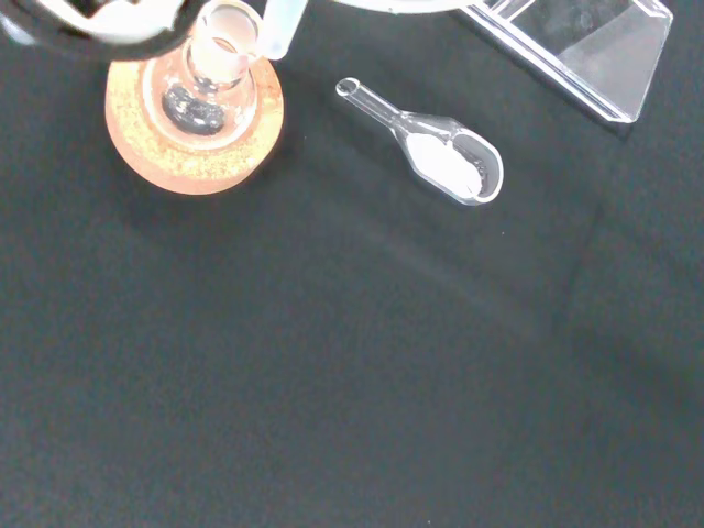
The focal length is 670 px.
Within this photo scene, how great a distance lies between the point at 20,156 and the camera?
0.988ft

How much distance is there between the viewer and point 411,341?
0.363 metres

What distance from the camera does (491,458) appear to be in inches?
14.63

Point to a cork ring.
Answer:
[194,123]

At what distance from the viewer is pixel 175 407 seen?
1.024 ft

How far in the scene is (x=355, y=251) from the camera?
35.7 centimetres

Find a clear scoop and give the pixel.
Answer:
(442, 153)

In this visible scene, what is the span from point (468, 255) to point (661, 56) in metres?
0.214

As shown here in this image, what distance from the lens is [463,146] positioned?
0.369m

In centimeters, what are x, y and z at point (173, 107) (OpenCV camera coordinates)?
(-8.0, -7.0, 29.9)

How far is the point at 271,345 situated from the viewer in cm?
33.3

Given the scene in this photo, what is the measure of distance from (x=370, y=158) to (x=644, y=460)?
247 millimetres

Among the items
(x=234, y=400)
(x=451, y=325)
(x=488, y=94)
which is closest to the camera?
(x=234, y=400)

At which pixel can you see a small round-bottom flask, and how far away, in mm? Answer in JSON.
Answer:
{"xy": [209, 84], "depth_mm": 282}

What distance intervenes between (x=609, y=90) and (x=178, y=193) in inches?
11.22

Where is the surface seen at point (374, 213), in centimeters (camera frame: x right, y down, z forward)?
(1.1, -2.8, 36.4)

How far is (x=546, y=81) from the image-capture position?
420 mm

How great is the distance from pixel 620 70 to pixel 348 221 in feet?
0.732

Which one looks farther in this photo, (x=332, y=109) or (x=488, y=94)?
(x=488, y=94)

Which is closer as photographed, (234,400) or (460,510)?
(234,400)
